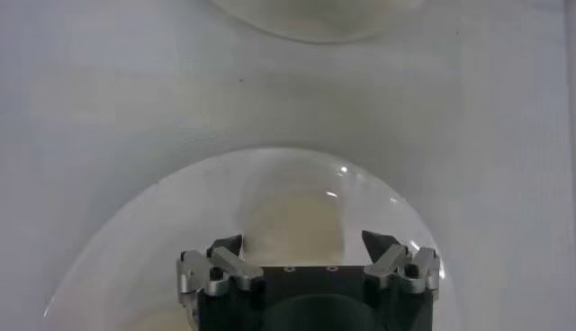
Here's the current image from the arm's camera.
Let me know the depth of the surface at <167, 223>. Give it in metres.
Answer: 0.213 m.
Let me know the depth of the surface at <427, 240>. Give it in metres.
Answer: 0.260 m.
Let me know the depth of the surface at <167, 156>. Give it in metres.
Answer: 0.227 m.
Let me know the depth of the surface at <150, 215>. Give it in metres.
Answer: 0.208 m.
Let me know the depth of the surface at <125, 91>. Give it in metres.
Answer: 0.223 m.
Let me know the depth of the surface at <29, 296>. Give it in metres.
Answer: 0.201 m.
